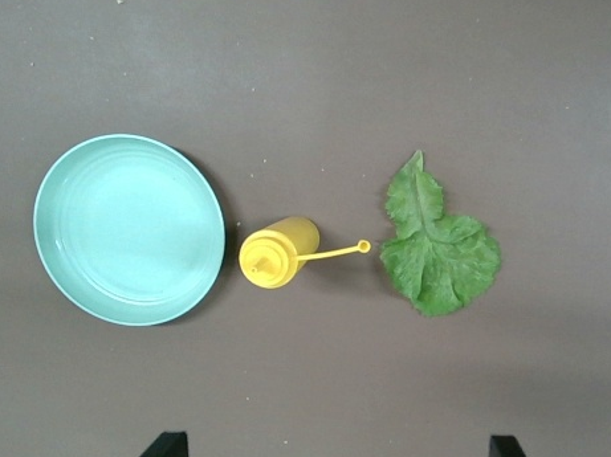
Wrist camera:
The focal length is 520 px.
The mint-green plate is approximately 19.9 cm in width.
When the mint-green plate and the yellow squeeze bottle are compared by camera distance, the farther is the mint-green plate.
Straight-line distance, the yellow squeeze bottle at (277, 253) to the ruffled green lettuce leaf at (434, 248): 19.3 cm.
